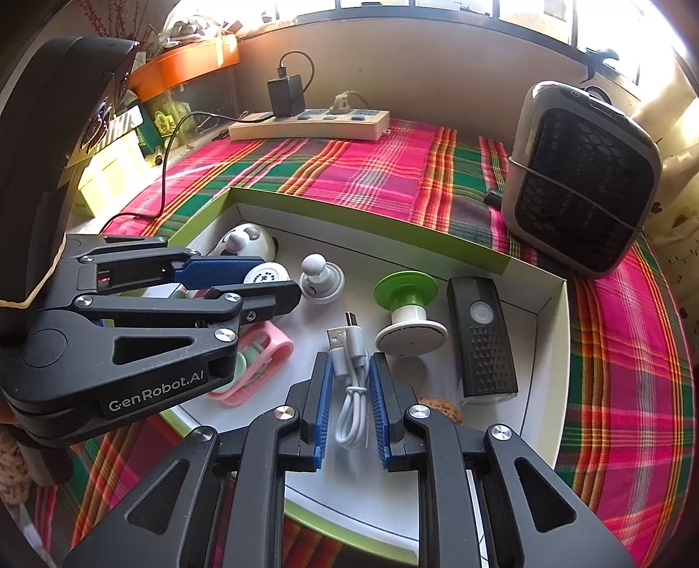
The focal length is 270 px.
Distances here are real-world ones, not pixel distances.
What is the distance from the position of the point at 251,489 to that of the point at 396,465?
0.132 feet

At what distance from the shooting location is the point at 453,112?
0.351 m

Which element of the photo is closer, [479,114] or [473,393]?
[473,393]

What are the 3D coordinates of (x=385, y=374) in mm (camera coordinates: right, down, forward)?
(15, 31, 99)

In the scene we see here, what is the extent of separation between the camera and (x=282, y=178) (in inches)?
9.93

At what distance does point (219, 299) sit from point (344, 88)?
1.591 feet

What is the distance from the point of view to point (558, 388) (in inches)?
3.31

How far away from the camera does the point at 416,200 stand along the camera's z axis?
0.215 metres

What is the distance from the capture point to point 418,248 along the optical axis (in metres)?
0.149

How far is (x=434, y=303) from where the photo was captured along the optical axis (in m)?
0.149

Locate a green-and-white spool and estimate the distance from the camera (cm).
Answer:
(408, 315), 11.6 cm

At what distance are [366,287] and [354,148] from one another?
0.701 feet

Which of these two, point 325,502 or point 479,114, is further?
point 479,114

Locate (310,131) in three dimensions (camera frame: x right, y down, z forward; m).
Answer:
(-0.051, -0.222, 0.320)

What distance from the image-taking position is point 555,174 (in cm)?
12.2

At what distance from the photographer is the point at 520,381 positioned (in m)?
0.115

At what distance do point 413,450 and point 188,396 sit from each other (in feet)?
0.225

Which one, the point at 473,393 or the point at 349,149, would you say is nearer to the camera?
the point at 473,393

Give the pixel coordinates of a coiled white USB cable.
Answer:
[351, 401]

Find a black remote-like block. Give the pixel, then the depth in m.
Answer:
(480,341), 0.109 m
